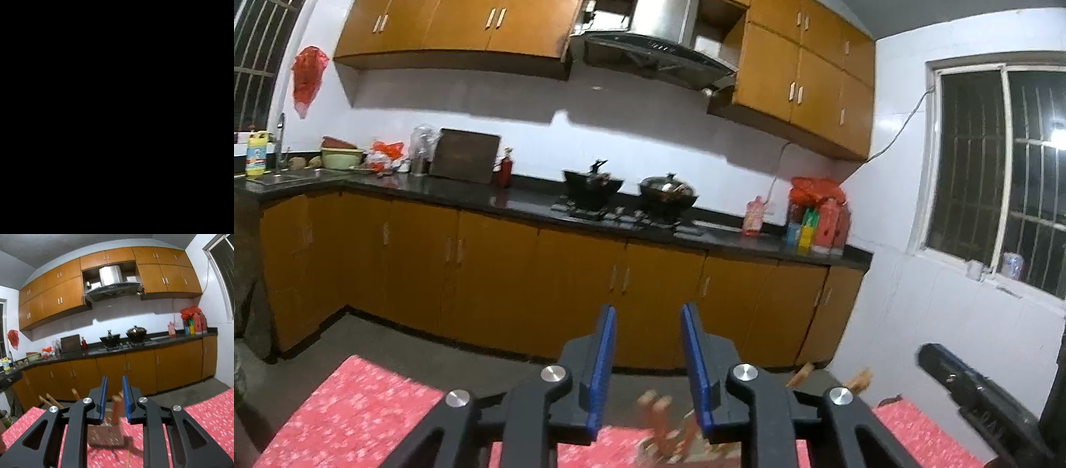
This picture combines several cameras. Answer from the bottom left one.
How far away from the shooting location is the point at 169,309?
1.762 meters

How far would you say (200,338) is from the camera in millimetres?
1273

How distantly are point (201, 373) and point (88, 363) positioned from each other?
5.642ft

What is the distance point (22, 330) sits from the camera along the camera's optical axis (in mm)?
1739

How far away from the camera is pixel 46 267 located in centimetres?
140.7

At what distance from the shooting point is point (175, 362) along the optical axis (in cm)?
134.8

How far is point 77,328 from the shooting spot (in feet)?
6.357

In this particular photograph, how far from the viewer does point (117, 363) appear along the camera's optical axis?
4.585 ft

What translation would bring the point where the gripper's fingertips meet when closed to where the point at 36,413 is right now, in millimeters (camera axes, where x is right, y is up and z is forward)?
(-468, -326, 311)

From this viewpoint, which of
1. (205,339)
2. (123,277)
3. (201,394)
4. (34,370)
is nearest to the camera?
(201,394)

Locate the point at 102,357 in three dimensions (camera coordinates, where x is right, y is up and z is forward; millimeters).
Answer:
(-183, -85, 1399)

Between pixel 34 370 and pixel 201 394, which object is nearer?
pixel 201 394

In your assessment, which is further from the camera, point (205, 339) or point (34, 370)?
point (34, 370)

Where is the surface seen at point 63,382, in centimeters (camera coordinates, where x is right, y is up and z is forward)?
(-80.7, -48.1, 150.6)

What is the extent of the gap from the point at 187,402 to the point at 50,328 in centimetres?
268.7

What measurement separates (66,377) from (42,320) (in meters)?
1.136

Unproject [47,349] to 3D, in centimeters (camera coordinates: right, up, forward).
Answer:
(-141.2, 3.1, 195.7)

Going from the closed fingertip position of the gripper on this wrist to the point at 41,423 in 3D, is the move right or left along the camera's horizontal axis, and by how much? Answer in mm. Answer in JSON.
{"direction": "left", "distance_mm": 50}

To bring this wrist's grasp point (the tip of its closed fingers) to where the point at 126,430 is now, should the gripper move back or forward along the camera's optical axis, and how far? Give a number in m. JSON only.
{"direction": "forward", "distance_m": 0.215}

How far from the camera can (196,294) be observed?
141.1 centimetres

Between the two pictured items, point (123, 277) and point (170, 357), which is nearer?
point (170, 357)

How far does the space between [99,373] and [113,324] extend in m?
0.896

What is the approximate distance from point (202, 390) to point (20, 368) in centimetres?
272.4

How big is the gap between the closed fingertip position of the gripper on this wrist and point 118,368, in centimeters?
129.4

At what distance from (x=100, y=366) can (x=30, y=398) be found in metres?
1.277

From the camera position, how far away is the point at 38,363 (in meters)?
1.494

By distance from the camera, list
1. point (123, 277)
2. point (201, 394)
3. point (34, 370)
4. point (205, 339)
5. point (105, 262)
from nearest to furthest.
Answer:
point (201, 394), point (205, 339), point (105, 262), point (34, 370), point (123, 277)
